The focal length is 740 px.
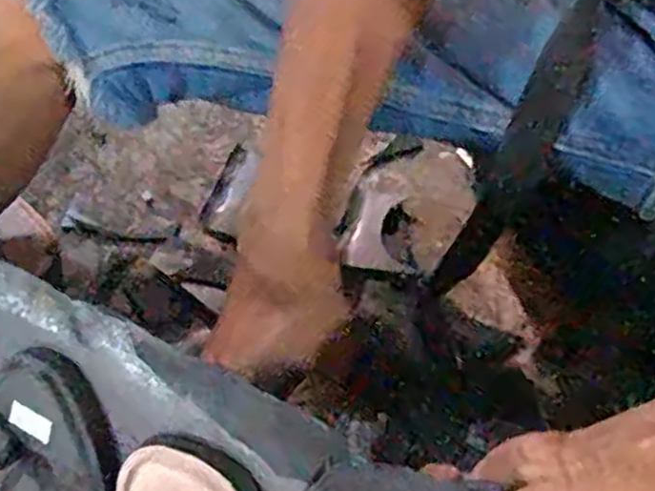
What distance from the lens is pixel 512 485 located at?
0.29 meters

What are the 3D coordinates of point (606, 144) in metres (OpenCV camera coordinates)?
(0.142, -0.053, 0.426)

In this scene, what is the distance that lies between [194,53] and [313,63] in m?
0.11

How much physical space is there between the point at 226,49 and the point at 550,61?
181 mm

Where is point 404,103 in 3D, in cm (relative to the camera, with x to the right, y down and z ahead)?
(4.2, -8.3, 45.3)

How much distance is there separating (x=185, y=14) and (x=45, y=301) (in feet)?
0.68

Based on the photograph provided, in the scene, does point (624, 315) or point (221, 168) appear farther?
point (221, 168)

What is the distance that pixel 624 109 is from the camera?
0.42 meters

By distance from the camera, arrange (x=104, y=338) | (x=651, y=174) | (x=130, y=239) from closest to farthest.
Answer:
1. (x=104, y=338)
2. (x=651, y=174)
3. (x=130, y=239)

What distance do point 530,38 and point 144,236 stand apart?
0.33 meters

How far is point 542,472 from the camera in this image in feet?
0.94

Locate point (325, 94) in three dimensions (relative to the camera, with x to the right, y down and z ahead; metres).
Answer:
(-0.003, -0.075, 0.378)

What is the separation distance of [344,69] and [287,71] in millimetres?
31

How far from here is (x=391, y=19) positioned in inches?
14.91

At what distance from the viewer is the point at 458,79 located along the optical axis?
0.45m

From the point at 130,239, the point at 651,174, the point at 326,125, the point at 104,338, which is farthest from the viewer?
the point at 130,239

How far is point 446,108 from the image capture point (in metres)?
0.45

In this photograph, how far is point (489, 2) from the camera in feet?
1.51

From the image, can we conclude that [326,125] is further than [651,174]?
No

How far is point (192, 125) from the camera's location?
0.66 m

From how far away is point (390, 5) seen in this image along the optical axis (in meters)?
0.38

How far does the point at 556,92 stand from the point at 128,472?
0.994 ft

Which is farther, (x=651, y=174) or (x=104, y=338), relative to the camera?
(x=651, y=174)
